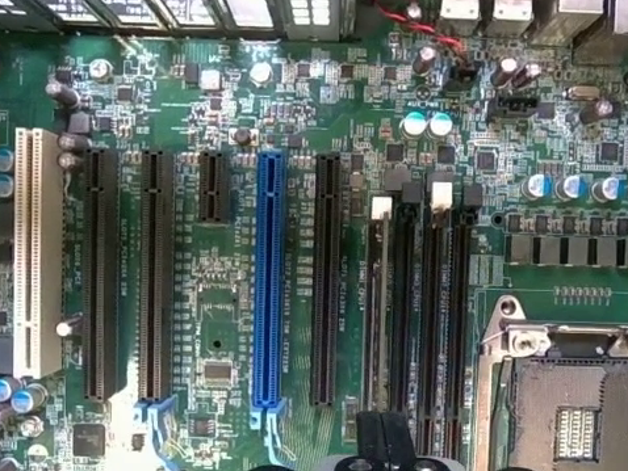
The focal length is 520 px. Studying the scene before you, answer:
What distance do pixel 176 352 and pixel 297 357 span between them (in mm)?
45

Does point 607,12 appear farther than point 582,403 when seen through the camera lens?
No

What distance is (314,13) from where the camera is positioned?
0.17 meters

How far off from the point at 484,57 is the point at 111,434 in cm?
19.5

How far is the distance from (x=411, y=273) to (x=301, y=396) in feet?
0.20

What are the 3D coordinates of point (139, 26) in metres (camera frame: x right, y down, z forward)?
(-0.061, -0.073, 0.189)

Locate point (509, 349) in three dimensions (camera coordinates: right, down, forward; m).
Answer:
(0.071, 0.041, 0.181)

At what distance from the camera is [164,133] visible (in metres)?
0.19

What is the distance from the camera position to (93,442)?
191mm

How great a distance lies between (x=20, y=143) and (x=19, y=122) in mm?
20

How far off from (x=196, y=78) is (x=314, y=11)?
0.168 ft

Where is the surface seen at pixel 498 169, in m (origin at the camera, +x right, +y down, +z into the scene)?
(0.068, -0.024, 0.188)

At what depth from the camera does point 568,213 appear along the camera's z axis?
18.6 centimetres

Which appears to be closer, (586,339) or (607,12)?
(607,12)

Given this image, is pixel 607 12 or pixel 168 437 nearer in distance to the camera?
pixel 607 12

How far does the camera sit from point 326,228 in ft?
0.61

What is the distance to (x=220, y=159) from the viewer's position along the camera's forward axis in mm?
184

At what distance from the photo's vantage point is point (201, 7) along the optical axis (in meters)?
0.18

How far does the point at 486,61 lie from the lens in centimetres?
18.8

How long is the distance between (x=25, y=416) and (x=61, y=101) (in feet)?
0.38

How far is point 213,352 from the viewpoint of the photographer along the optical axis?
0.625 ft
